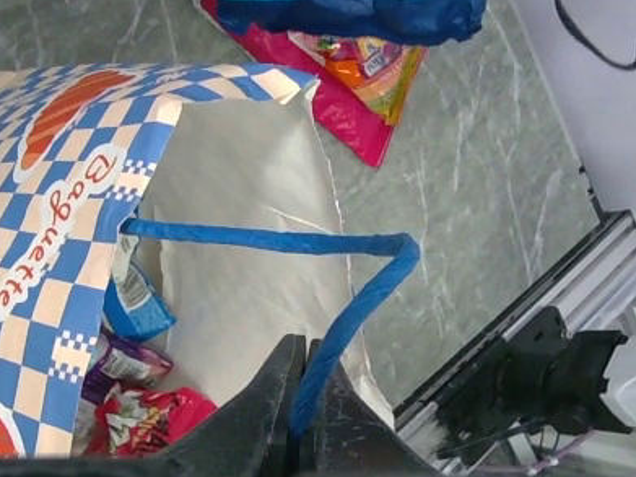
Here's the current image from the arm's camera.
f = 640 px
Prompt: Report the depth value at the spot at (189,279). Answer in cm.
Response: Roughly 44.5 cm from the viewpoint.

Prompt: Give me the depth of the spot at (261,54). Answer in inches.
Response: Approximately 20.3 in.

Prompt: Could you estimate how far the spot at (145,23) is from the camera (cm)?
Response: Looks like 49.7 cm.

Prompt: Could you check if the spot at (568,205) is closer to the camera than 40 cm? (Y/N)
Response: N

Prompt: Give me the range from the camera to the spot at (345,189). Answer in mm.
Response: The camera is 576 mm from the spot at (345,189).

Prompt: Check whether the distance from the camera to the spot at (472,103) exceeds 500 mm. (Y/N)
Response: Y

